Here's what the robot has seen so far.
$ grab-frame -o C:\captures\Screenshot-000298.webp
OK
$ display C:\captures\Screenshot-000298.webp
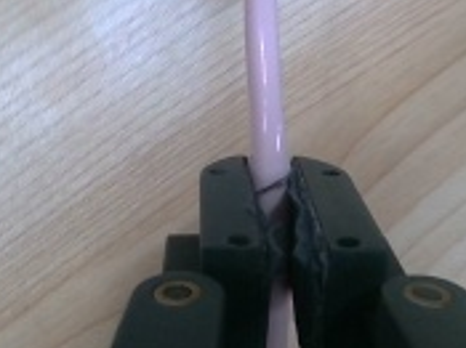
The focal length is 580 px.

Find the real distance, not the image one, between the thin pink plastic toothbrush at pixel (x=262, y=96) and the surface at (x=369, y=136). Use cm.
The distance is about 4.5 centimetres.

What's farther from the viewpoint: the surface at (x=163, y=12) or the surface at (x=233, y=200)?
The farther one is the surface at (x=163, y=12).

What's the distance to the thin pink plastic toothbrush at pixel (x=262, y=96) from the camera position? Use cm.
Approximately 11.1 centimetres.

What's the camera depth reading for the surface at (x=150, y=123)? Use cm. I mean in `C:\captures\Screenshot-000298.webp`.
I'd say 14.1 centimetres.

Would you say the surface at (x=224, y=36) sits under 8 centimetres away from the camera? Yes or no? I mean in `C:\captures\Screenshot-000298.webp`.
no

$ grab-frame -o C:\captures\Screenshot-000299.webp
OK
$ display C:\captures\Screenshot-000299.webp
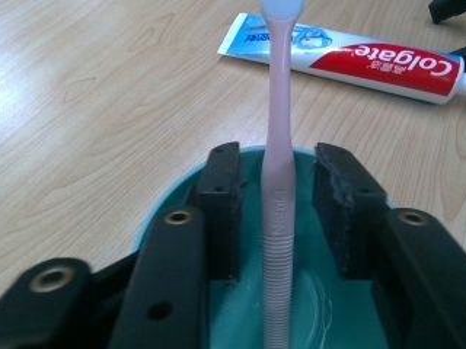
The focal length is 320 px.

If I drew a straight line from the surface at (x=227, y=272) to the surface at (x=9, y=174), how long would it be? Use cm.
Looks like 20.6 centimetres.

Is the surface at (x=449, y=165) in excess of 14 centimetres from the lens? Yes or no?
yes

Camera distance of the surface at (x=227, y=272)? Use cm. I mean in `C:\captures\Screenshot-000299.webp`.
The depth is 7.9 centimetres.

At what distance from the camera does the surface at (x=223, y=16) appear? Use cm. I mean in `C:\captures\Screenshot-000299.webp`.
Around 30.1 centimetres.

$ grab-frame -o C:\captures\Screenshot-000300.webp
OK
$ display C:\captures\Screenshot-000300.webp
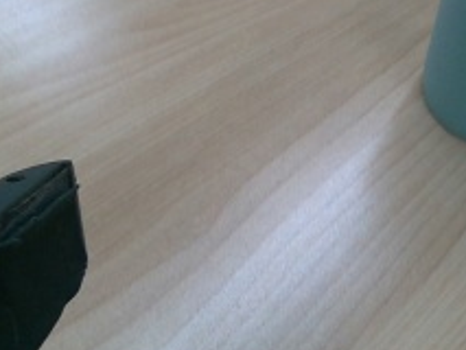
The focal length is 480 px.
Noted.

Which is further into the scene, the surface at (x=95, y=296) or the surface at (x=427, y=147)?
The surface at (x=427, y=147) is further.

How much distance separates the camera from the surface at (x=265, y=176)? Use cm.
Close to 19.6 centimetres.

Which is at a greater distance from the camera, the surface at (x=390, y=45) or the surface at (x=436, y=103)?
The surface at (x=390, y=45) is farther.

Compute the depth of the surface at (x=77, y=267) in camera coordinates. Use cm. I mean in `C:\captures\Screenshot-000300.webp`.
8.6 centimetres from the camera.

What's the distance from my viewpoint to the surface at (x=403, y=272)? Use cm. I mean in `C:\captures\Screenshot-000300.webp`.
Depth: 16.9 centimetres.

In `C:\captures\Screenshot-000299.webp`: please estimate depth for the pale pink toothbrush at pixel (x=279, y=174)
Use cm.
It's roughly 9.4 centimetres from the lens.

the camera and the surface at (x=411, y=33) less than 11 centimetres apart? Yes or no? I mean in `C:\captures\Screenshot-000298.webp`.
no

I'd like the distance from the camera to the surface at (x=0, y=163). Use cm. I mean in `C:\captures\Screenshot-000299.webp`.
Roughly 22.5 centimetres.

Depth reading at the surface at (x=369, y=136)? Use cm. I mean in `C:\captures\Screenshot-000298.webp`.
Somewhere near 14.6 centimetres.

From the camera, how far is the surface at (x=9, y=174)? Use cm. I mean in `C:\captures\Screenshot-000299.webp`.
I'd say 22.1 centimetres.

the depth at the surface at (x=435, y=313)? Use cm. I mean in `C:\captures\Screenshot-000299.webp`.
About 4.8 centimetres from the camera.

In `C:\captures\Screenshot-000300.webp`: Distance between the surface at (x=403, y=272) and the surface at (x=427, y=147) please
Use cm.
approx 6.0 centimetres

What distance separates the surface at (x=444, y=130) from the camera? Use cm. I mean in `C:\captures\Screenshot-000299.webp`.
Approximately 23.8 centimetres.

